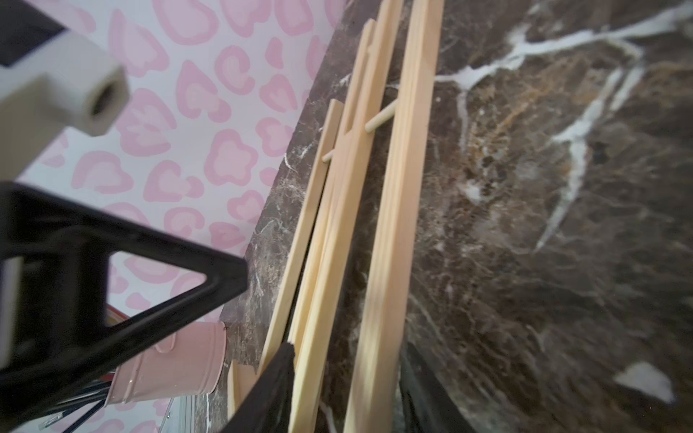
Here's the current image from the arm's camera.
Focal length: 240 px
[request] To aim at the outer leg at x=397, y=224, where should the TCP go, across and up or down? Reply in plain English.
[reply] 2.1 cm to the right and 4.1 cm up in the gripper frame.
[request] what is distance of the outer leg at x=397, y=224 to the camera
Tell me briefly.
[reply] About 10.0 cm.
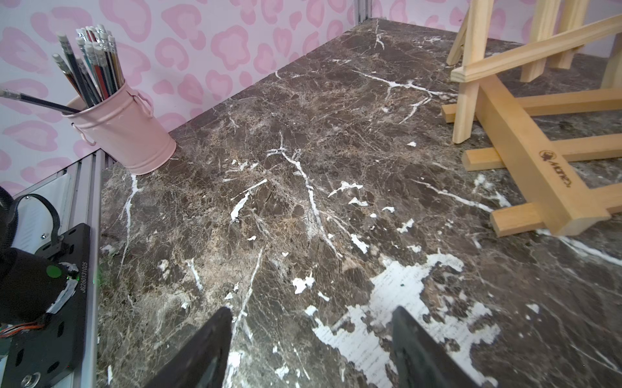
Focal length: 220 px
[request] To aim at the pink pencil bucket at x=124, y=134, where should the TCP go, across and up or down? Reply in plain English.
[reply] 28.2 cm to the left and 1.8 cm up in the gripper frame.
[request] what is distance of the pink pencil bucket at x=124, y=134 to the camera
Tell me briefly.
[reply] About 32.8 cm.
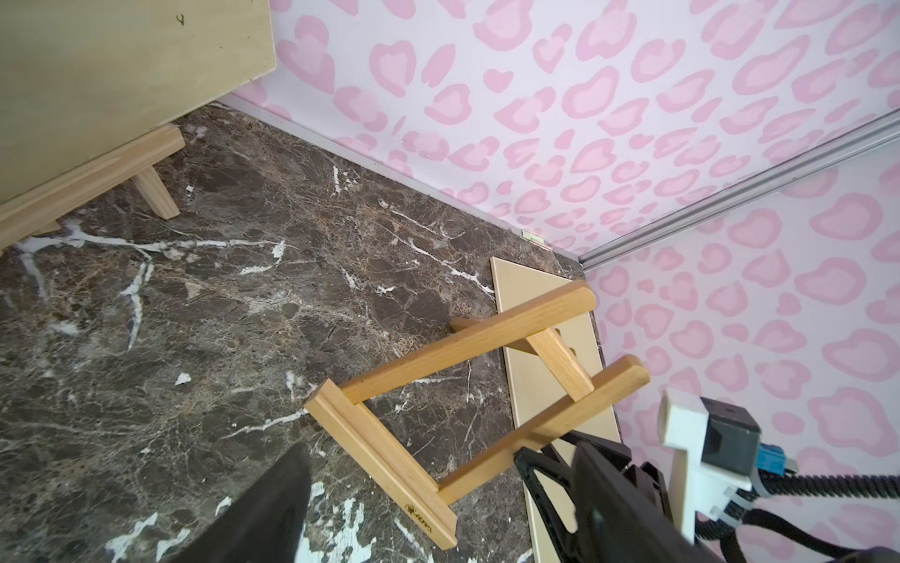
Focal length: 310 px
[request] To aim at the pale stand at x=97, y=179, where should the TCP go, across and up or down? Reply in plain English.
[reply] 22.5 cm to the left and 5.0 cm up in the gripper frame.
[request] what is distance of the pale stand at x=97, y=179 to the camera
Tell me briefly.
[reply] About 20.7 cm.
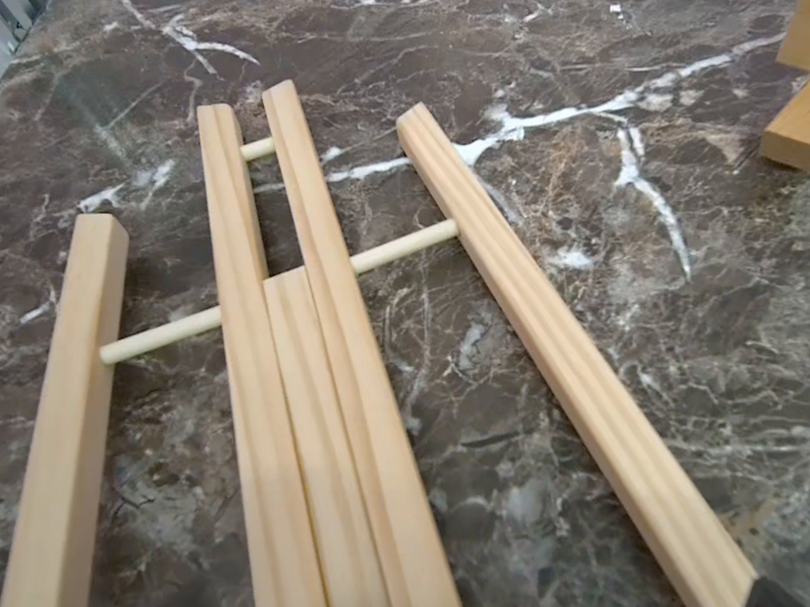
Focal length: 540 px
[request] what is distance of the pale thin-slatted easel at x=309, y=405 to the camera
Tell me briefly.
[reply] About 15.5 cm.
